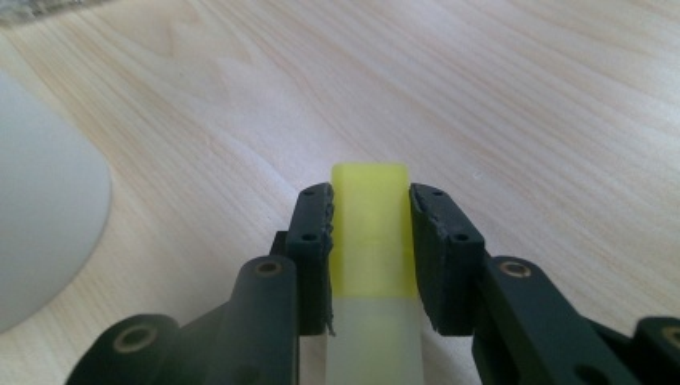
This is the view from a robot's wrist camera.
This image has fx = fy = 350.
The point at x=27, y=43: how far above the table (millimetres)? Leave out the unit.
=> 0
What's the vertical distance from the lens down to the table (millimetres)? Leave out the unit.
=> 112
